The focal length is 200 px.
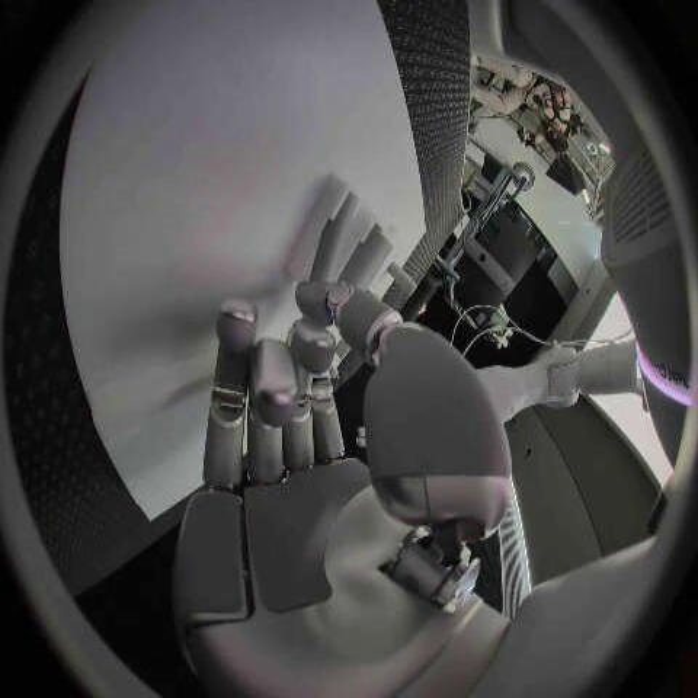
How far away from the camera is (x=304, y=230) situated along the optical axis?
104 mm

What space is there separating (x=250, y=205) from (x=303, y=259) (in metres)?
0.053

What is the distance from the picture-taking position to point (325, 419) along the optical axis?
11.2 cm

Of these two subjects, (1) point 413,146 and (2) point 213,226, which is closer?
(2) point 213,226

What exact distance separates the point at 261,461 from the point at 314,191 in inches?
4.41

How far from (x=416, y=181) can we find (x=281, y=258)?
0.163 m

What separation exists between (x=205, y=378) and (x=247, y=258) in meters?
0.073

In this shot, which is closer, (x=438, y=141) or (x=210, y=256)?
(x=210, y=256)

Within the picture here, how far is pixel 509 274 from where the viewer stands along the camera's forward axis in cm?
79.3

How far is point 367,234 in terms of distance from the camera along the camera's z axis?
12.6 cm

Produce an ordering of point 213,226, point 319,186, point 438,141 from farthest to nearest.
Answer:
1. point 438,141
2. point 319,186
3. point 213,226

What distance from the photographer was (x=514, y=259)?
77.1 centimetres

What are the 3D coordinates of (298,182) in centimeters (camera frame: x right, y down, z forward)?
(-2.1, -6.3, 7.9)

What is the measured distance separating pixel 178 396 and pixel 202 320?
0.161ft

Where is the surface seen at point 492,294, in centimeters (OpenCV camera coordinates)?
(82.9, -24.1, 89.4)

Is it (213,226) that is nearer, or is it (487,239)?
(213,226)

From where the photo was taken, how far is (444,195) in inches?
11.12

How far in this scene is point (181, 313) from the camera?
7.0 cm

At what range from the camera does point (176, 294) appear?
0.207 feet

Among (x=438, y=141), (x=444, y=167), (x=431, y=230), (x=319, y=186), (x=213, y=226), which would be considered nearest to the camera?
(x=213, y=226)

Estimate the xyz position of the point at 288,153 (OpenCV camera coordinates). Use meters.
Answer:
(-0.023, -0.066, 0.065)

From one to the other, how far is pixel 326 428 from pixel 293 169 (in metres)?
0.109

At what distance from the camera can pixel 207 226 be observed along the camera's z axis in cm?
5.8
